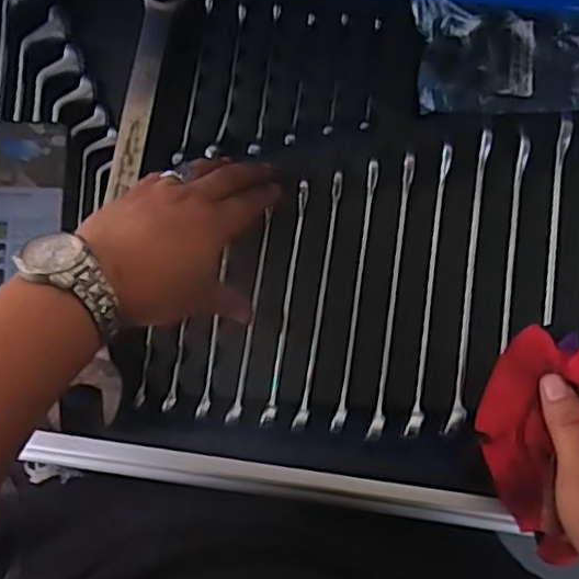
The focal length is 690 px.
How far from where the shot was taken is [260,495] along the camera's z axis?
47.2 centimetres

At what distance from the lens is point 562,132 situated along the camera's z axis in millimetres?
512

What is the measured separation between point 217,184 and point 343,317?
0.430ft

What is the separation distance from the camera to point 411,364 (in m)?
0.49

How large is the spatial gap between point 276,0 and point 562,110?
0.766 ft

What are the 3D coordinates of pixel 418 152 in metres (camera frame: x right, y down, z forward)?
(0.096, -0.102, 0.519)

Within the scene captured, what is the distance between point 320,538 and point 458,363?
0.16m

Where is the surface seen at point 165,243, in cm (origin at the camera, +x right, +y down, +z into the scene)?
(-7.5, -2.7, 41.6)

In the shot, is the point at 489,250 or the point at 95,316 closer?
the point at 95,316

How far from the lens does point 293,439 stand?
0.48m

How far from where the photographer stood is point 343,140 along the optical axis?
0.53m

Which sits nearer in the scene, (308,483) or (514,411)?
(514,411)

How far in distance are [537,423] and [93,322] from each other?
10.45 inches

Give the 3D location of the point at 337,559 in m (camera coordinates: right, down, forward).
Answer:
(0.029, 0.164, 0.416)

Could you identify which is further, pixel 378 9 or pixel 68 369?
pixel 378 9

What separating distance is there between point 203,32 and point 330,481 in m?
0.35

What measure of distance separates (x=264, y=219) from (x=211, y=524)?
216 millimetres

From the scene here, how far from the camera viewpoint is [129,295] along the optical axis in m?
0.40

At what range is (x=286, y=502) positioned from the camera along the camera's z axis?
463 mm

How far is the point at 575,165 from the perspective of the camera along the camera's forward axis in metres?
0.52

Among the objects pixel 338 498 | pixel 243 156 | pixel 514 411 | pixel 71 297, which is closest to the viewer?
pixel 71 297

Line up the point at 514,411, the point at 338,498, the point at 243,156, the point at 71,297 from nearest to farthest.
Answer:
the point at 71,297, the point at 514,411, the point at 338,498, the point at 243,156

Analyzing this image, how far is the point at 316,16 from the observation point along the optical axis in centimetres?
54.6
